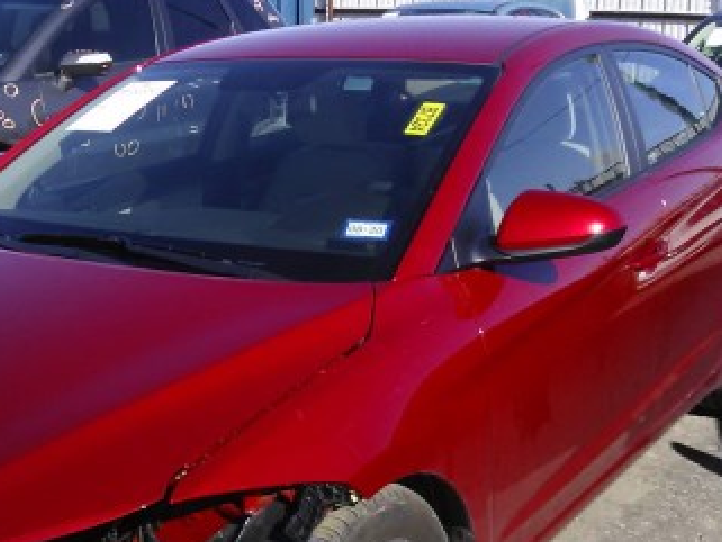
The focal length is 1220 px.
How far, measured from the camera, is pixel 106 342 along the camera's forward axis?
103 inches

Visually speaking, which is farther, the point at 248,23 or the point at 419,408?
the point at 248,23

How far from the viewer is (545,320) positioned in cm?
322

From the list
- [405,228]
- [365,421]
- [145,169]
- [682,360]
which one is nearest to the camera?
[365,421]

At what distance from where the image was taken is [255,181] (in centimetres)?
338

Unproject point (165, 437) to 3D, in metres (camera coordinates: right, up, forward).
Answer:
(-0.38, -0.32, 2.33)

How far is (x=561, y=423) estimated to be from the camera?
11.0 ft

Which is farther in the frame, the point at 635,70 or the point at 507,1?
the point at 507,1

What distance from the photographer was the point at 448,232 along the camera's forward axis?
304 cm

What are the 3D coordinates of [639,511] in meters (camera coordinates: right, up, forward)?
(0.98, -0.86, 4.41)

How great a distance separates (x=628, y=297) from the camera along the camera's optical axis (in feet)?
12.1

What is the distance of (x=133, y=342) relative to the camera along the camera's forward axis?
2.62 meters

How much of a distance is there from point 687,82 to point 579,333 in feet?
5.76

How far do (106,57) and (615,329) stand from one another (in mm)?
4152

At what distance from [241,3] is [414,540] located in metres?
6.52

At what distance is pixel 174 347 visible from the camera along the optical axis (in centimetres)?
259

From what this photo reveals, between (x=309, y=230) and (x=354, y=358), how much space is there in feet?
1.95

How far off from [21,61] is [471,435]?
5.17 m

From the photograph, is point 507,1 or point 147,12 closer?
point 147,12

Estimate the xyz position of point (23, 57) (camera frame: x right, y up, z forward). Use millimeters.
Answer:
(-2021, 1284, 7241)

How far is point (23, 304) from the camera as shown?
112 inches

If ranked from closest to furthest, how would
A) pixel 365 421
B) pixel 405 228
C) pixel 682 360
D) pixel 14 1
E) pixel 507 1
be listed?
1. pixel 365 421
2. pixel 405 228
3. pixel 682 360
4. pixel 14 1
5. pixel 507 1

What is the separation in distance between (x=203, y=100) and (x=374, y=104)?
601mm
